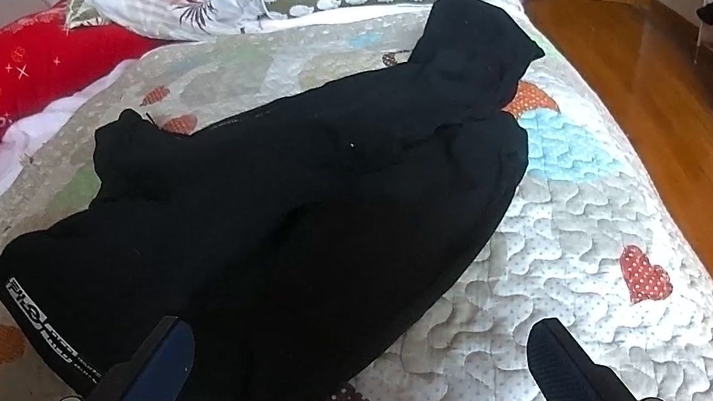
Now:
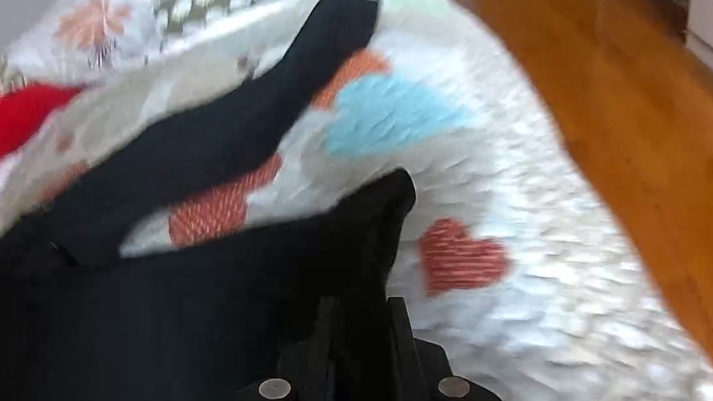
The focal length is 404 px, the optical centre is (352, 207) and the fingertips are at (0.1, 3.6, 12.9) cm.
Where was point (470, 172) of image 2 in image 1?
[636, 211]
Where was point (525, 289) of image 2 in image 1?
[681, 304]
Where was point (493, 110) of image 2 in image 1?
[629, 161]
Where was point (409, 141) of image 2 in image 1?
[589, 176]
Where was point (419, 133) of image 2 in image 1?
[595, 172]
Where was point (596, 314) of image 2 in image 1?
out of view
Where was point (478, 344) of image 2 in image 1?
[665, 339]
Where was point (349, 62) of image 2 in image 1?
[519, 91]
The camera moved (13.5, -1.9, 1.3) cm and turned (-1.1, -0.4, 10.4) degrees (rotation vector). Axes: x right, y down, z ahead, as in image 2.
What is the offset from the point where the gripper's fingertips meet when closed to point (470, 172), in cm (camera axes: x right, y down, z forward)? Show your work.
Match in image 1: (636, 211)
Lens distortion: too large to triangulate
Depth: about 22.3 cm
Right of the camera: about 6.7 cm
Down from the camera: about -2.0 cm
Offset = (right, down, depth) - fingertips = (6.7, -2.0, 22.3) - (0.1, 3.6, 12.9) = (6.6, -5.6, 9.4) cm
Between the fingers? no
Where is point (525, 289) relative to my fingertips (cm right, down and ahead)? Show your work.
Match in image 1: (681, 304)
Lens distortion: too large to triangulate
Depth: about 17.0 cm
Right of the camera: about 7.9 cm
Down from the camera: about 3.7 cm
Offset = (right, down, depth) - fingertips = (7.9, 3.7, 17.0) - (0.1, 3.6, 12.9) = (7.8, 0.1, 4.1) cm
Between the fingers? no
